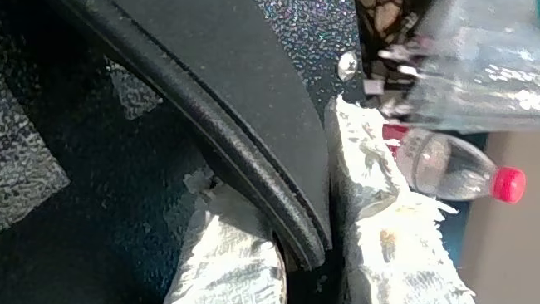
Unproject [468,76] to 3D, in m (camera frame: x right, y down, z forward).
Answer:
(0.169, -0.066, 0.467)

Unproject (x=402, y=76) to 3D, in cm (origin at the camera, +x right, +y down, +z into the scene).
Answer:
(11.9, -6.9, 49.3)

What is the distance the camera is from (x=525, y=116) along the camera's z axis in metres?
0.470

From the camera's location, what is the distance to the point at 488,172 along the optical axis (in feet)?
1.888

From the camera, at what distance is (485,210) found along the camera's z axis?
662 mm

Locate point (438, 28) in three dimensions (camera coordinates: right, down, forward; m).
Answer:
(0.147, -0.109, 0.477)

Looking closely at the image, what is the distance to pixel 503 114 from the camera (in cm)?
47.6

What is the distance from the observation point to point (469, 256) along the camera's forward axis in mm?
670

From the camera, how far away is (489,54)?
0.457 meters

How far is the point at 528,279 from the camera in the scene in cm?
60.9

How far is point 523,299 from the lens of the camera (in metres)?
0.610

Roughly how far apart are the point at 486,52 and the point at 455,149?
0.171 m

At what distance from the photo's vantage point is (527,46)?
0.451 m
